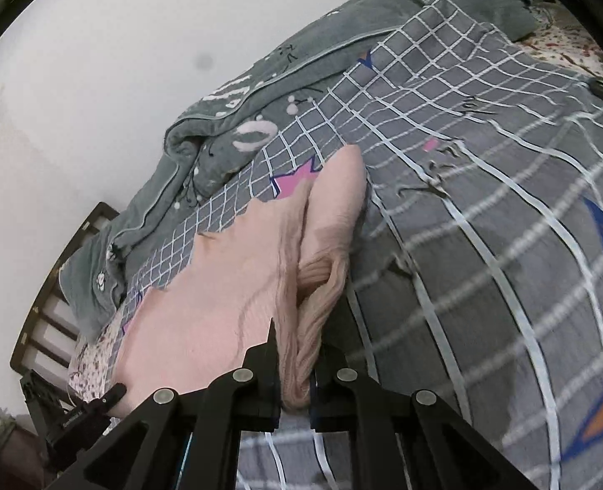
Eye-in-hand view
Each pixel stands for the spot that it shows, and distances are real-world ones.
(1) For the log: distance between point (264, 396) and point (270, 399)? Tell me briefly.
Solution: I'd say 0.2 centimetres.
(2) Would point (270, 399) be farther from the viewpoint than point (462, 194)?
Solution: No
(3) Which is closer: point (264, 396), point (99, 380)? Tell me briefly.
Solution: Point (264, 396) is the nearer one.
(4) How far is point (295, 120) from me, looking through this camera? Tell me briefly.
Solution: Depth: 43.0 centimetres.
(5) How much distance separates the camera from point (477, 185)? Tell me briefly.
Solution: I'd estimate 13.0 centimetres.
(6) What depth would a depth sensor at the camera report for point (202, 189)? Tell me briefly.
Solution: 55.5 centimetres, roughly.
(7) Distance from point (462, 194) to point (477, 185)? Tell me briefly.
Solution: The distance is about 1.3 centimetres.
